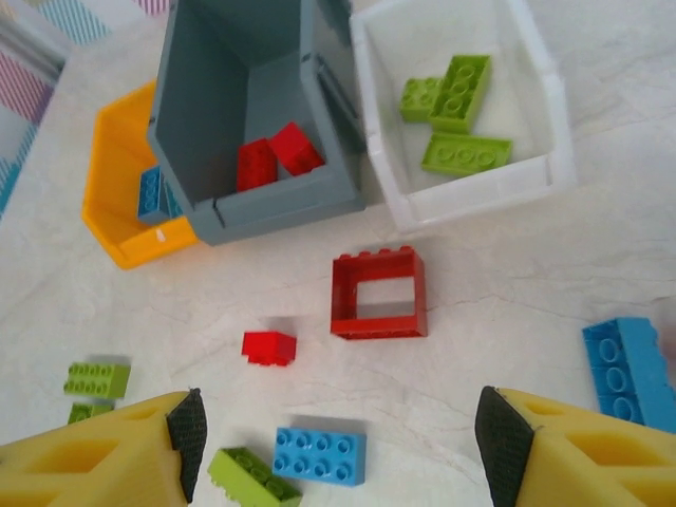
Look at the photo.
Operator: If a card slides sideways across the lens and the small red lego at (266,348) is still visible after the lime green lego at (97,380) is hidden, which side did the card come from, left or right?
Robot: left
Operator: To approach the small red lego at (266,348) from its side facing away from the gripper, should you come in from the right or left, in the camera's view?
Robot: left
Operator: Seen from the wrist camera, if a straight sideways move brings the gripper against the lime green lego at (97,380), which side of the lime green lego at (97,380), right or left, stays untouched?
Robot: left
